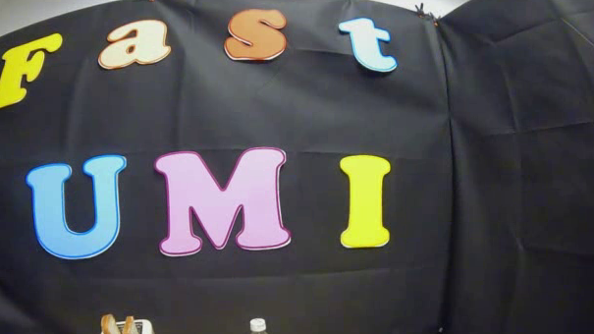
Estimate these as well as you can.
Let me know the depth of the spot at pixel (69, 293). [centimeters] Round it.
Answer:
64 centimeters
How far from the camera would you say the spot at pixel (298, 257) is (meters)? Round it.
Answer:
0.81 meters
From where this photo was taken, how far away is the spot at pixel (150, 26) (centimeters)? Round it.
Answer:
86 centimeters
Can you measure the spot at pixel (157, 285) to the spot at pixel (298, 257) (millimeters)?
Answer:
380 millimeters
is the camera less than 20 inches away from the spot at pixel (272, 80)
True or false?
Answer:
false
